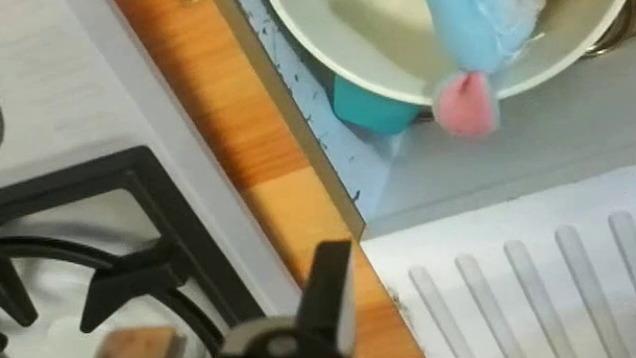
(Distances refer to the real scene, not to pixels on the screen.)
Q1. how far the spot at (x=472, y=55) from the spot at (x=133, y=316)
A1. 149 millimeters.

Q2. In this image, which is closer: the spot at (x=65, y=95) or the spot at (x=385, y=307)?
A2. The spot at (x=65, y=95).

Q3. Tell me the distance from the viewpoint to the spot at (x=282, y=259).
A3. 274 millimeters.

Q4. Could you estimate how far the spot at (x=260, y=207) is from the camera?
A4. 271 millimeters.

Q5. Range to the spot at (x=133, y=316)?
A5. 281 millimeters.

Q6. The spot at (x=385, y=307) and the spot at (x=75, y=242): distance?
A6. 107 millimeters.

